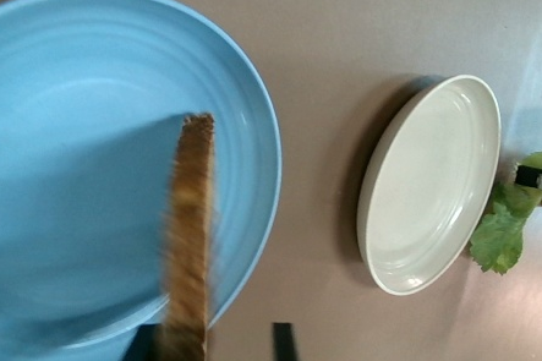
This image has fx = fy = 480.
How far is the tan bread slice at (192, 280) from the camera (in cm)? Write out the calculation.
True size: about 1.4 cm
Edges: (166, 280), (209, 281)
Apparent size = sqrt((209 - 166)^2 + (281 - 280)^2) = 43 px
Distance from the camera = focal length * true size / apparent size = 480 * 1.4 / 43 = 15.6 cm
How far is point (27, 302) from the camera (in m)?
0.226
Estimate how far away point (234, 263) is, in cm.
29.9
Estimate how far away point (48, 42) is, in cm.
19.8
